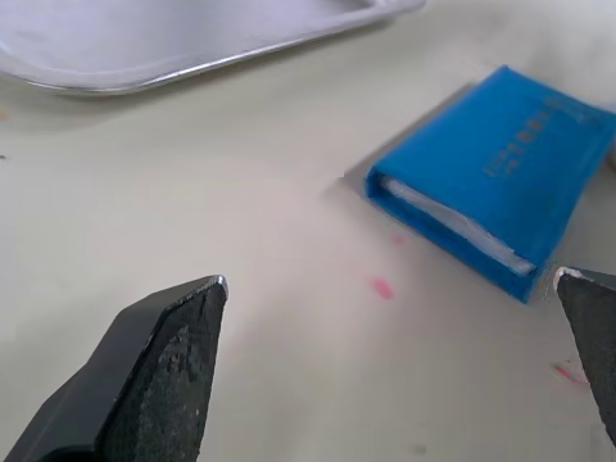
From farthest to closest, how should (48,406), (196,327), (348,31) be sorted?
(348,31) → (196,327) → (48,406)

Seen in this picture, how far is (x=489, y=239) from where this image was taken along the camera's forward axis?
0.645 ft

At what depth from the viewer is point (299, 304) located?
181 millimetres

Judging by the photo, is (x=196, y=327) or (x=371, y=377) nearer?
(x=196, y=327)

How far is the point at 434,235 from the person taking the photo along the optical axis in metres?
0.214

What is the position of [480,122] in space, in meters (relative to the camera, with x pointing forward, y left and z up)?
(0.257, -0.090, 0.056)

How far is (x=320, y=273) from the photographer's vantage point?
7.68 inches

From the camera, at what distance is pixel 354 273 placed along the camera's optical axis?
20.0cm

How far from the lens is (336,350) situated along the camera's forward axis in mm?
171

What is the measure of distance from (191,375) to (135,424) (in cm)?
2.0

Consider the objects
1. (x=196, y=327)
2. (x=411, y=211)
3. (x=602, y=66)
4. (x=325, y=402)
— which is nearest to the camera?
(x=196, y=327)

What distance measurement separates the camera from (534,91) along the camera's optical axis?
298mm

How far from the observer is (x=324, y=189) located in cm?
23.1

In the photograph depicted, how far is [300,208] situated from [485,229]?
77 millimetres

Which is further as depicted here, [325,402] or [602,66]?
[602,66]

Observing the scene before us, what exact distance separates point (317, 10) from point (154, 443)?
0.347 m

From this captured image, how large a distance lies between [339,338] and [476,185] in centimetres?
9.4

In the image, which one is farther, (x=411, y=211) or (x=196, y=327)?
(x=411, y=211)

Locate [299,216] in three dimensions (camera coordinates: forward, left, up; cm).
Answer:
(21.4, 0.3, 0.6)

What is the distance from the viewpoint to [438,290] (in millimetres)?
204

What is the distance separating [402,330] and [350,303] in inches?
0.85

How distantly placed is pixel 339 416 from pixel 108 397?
0.345 ft

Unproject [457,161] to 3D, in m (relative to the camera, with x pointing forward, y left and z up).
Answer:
(0.226, -0.068, 0.032)
